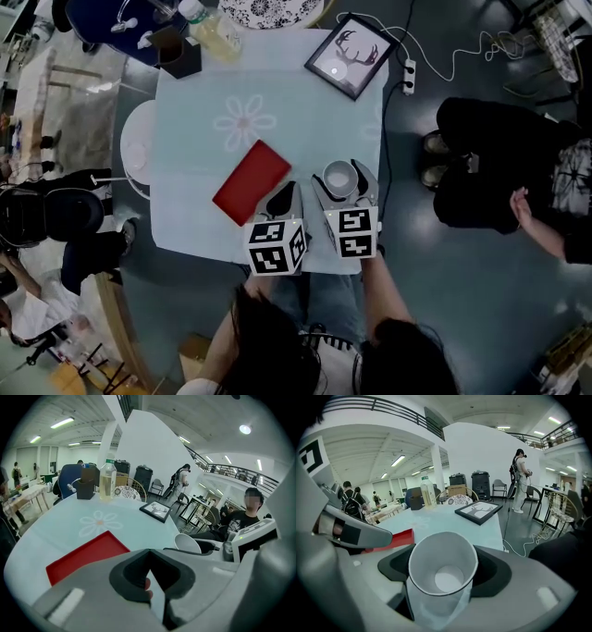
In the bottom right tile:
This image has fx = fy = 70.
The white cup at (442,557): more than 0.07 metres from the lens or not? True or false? true
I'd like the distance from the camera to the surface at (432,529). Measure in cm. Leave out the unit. 25.3
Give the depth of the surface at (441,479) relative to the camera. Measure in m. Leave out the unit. 2.436
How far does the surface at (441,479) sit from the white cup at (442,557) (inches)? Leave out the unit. 104.1
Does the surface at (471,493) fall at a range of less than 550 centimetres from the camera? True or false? true
